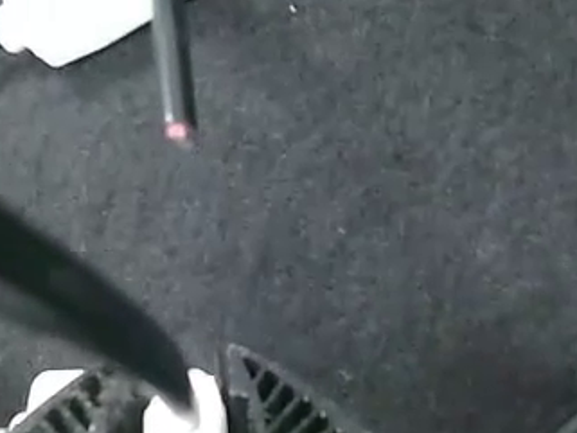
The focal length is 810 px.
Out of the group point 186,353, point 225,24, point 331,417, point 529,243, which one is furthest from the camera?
point 225,24

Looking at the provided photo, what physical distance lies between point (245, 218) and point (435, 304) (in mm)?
44

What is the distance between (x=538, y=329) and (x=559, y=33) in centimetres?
5.4

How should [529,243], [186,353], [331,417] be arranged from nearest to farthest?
[331,417]
[529,243]
[186,353]

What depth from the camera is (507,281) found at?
14.2cm

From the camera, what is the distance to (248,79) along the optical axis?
178mm

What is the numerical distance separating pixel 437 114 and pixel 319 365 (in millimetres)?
52

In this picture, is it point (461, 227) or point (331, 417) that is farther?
point (461, 227)

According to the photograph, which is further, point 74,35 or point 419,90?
point 74,35

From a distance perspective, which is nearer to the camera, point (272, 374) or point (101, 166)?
point (272, 374)

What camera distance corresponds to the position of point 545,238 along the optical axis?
14.1 cm

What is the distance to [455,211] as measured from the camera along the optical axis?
5.88 inches

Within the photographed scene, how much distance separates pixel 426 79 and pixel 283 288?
1.91 inches

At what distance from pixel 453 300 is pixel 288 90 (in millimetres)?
58

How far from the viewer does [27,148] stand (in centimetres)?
19.9

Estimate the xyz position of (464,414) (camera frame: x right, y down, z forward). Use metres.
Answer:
(0.030, 0.033, 0.137)

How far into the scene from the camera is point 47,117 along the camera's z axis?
0.199 m

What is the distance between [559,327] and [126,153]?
10.1 cm

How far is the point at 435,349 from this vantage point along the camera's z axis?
14.3 centimetres

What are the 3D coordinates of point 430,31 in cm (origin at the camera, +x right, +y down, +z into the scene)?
(2.7, -3.6, 16.3)

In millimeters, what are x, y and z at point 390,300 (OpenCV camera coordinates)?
(19, 15, 149)

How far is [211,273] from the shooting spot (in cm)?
16.6

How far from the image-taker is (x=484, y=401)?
0.449 ft
